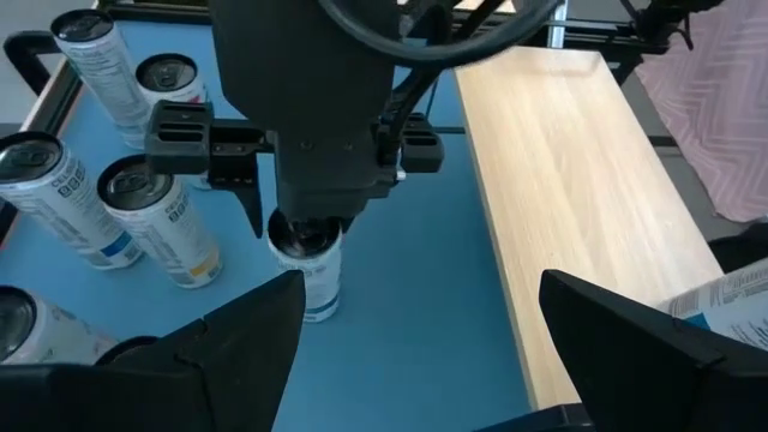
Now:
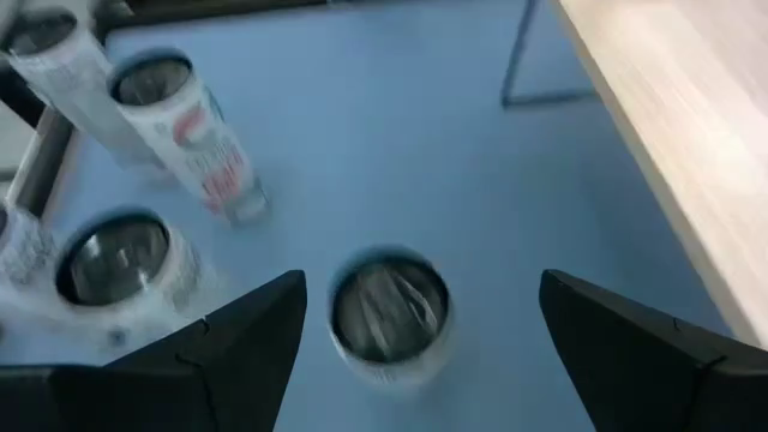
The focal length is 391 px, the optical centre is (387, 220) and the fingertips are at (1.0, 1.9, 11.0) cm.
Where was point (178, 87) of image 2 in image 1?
[185, 84]
